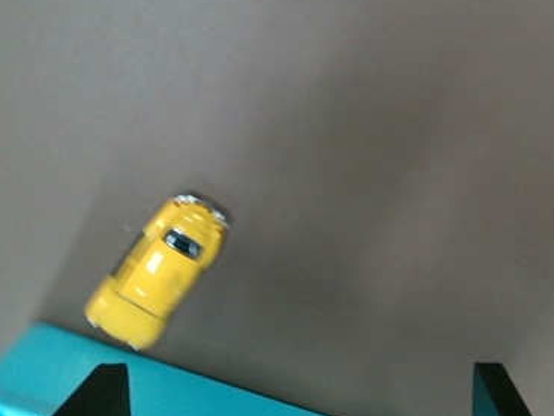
Q1. Which direction, left or right, aligns the end effector with the car? Tell me briefly.
A1. For the car, it's left.

Q2. How far does the TCP still need to travel forward to reach the level of the car? Round it. Tell me briefly.
A2. Still 20 cm.

